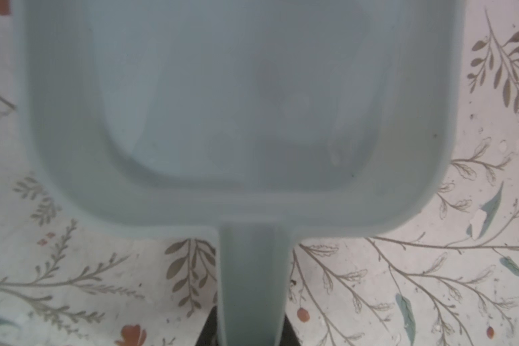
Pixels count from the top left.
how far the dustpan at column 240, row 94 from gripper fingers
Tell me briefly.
The dustpan at column 240, row 94 is located 90 millimeters from the end effector's fingertips.

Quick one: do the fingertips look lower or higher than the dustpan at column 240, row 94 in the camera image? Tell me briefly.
In the camera image, the fingertips appear lower than the dustpan at column 240, row 94.

